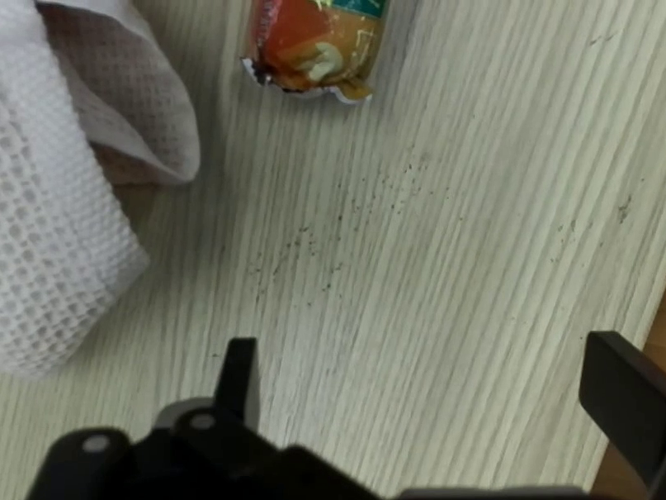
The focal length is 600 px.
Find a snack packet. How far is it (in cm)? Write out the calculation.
Pixel: (314, 35)
Edges: (250, 30), (376, 53)
Size in the image = √((376 - 250)² + (53 - 30)²) = 128 px
Physical size ≈ 4.1 cm
Distance from the camera = focal length · physical size / size in the image = 600 · 4.1 / 128 = 19.2 cm
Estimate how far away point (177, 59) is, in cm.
21.2
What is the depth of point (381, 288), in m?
0.238
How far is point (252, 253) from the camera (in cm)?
23.1
